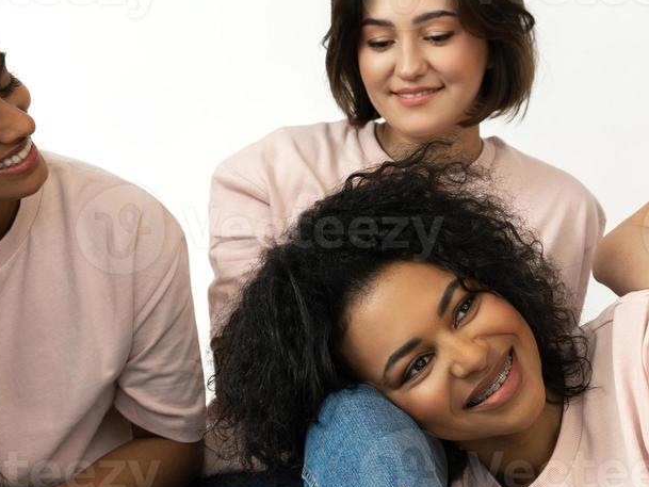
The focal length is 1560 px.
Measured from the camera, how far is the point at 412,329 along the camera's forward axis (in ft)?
6.96

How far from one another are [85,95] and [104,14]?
22 centimetres

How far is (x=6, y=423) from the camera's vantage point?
8.06 feet

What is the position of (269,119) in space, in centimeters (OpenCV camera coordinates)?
(-14, -31, 396)

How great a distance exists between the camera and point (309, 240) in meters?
2.27

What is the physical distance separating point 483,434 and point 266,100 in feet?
6.51

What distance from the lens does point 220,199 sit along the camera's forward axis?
2.76 meters

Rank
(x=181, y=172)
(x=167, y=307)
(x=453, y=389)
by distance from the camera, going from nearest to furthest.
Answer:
(x=453, y=389), (x=167, y=307), (x=181, y=172)

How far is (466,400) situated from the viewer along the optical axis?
6.94 feet

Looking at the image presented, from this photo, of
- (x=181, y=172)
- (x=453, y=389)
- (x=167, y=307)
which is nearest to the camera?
(x=453, y=389)

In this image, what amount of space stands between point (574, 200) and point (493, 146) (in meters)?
0.19

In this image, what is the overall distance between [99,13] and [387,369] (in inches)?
86.5

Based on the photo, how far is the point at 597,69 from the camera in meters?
3.97

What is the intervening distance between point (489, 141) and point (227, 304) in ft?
1.90

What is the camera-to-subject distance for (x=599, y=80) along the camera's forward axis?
13.0 ft

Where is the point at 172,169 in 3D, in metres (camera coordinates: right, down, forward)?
(-0.37, -0.18, 3.89)

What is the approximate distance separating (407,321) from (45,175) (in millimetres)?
604

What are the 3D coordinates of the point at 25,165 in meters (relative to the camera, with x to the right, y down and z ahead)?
(-0.43, -0.11, 2.32)

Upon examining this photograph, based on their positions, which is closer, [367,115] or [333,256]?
[333,256]

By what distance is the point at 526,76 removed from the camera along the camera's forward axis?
2822 mm

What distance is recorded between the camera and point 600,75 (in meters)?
3.97

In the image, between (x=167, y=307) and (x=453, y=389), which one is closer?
(x=453, y=389)

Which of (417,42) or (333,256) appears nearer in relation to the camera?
(333,256)
